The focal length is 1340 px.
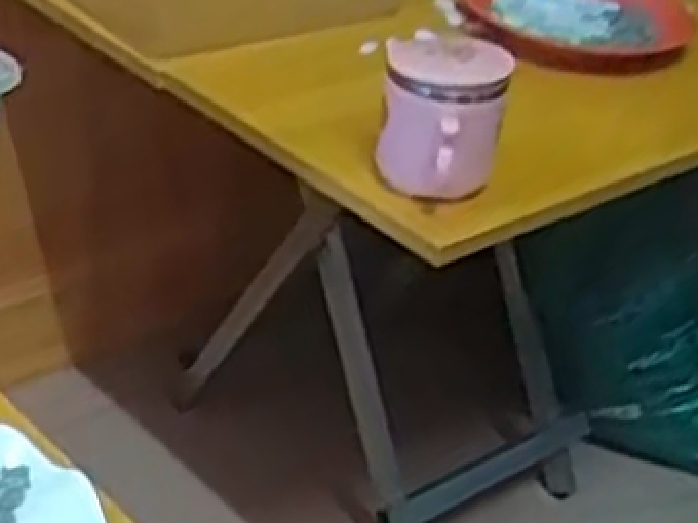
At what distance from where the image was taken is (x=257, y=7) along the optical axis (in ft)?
3.78

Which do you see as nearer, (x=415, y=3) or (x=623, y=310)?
(x=415, y=3)

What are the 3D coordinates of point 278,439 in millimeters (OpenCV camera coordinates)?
(-69, 174, 1296)

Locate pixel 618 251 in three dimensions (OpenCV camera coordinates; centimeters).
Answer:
(26.7, -0.9, 133.8)

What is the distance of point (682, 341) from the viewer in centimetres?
134.6

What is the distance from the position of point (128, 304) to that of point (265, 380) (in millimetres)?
184

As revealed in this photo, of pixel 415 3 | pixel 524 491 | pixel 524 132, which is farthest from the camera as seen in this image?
pixel 524 132

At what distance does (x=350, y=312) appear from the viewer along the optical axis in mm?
1183

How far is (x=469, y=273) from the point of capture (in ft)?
4.21

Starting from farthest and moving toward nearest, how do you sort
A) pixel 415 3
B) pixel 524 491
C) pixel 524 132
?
pixel 524 132
pixel 524 491
pixel 415 3

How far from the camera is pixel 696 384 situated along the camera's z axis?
4.362 feet

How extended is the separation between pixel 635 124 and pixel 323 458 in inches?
18.51

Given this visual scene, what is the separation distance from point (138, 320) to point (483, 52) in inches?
24.57

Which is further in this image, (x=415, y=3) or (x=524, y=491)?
(x=524, y=491)

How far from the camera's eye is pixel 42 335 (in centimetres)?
140.8

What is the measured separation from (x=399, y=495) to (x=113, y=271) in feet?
1.25

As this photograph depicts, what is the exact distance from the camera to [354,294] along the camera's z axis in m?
1.18

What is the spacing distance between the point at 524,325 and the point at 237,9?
0.42m

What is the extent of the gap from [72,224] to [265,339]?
0.811 ft

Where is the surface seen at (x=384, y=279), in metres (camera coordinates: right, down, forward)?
(0.031, 0.017, 1.181)

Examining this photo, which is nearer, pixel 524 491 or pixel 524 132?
pixel 524 491

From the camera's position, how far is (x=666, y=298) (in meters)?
1.35

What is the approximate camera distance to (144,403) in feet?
4.59
